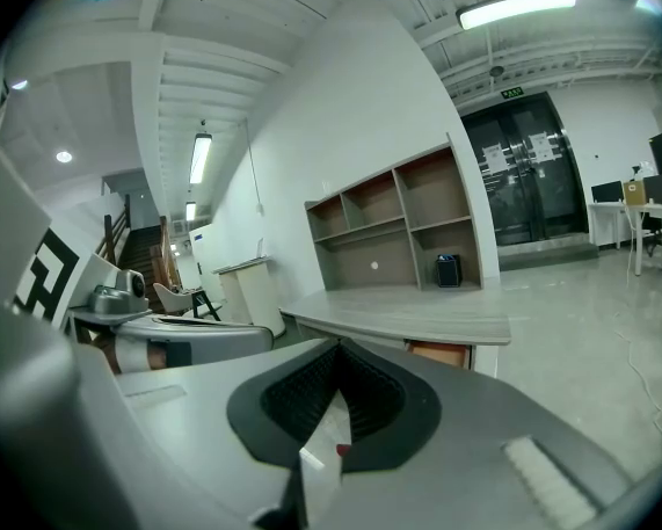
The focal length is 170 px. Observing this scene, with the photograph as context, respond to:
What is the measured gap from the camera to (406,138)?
69.7cm

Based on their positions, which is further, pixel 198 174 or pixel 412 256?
pixel 198 174

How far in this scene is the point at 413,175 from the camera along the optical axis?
2.359 feet

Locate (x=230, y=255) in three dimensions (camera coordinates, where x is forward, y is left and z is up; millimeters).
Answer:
(3308, 2038, 165)

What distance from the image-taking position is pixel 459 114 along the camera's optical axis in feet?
6.527

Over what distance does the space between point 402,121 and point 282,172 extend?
113.5cm

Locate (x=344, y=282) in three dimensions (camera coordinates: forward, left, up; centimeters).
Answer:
(121.4, -9.6, -12.1)

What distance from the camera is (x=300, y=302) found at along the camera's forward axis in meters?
1.064

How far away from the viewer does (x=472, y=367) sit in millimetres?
369

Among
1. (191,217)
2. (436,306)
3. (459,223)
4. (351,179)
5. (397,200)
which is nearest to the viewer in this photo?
(436,306)

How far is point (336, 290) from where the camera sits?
1122mm

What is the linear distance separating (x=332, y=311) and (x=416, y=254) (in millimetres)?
454

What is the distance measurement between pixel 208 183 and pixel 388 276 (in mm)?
4136

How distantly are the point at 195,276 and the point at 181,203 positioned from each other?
2.105m

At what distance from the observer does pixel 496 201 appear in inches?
87.40

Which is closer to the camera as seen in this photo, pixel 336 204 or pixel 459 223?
pixel 459 223

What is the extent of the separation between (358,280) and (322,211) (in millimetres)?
521

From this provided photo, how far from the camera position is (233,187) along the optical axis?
8.097 ft

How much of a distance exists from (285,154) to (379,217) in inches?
42.71

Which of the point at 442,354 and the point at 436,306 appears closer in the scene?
the point at 442,354

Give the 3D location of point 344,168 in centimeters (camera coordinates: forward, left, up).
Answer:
(99.7, -8.2, 59.7)

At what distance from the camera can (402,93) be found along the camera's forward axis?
24.26 inches

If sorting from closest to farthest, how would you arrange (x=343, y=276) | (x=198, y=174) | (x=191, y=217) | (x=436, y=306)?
1. (x=436, y=306)
2. (x=343, y=276)
3. (x=198, y=174)
4. (x=191, y=217)
